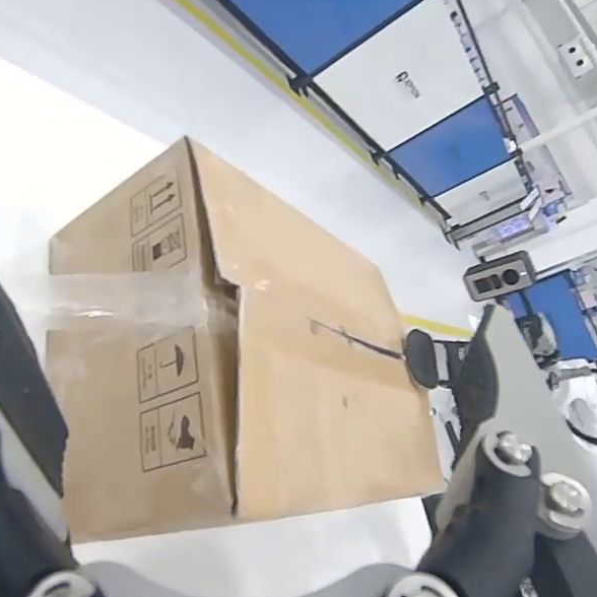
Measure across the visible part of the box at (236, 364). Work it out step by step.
Actual span ≈ 23.0 cm
Endpoints: (210, 152), (256, 519)
Span in the image = √((256 − 210)² + (519 − 152)²) = 370 px
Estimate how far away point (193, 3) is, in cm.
255.7
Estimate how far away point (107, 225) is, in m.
0.35
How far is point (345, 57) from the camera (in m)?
3.27
